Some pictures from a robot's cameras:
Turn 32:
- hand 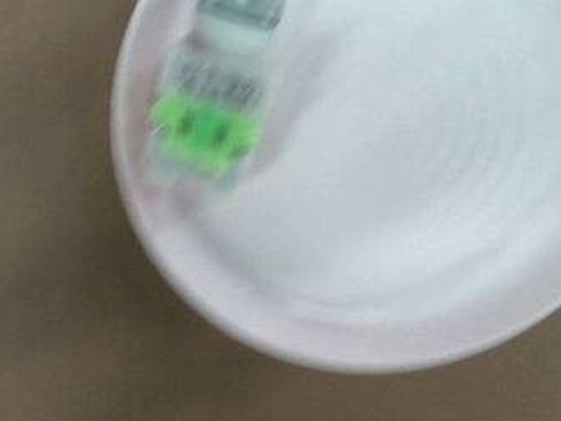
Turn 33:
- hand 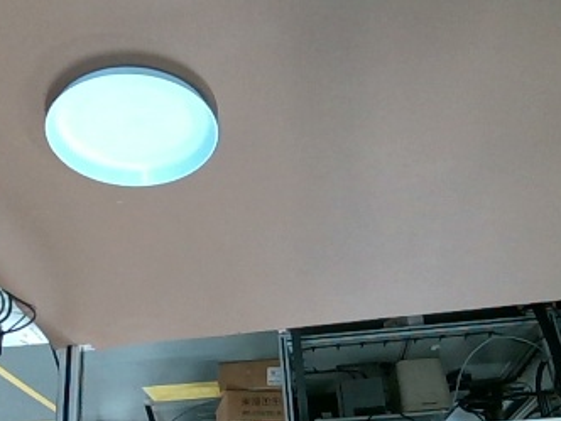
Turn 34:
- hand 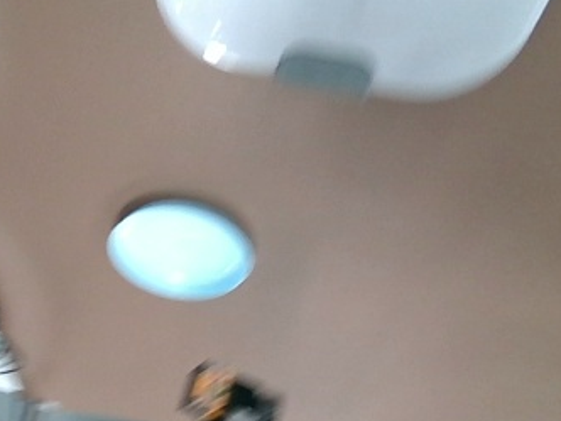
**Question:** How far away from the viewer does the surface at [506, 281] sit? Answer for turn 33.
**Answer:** 1113 millimeters.

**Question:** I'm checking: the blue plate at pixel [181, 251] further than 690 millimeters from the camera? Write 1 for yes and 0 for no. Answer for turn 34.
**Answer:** 1

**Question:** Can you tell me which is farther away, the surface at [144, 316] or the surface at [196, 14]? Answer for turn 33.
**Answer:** The surface at [144, 316].

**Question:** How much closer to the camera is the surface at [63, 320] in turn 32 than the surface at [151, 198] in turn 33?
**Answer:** 556 millimeters.

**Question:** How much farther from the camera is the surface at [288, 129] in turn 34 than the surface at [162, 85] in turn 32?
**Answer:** 490 millimeters.

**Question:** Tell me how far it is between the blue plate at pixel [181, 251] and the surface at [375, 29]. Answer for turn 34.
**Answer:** 505 millimeters.

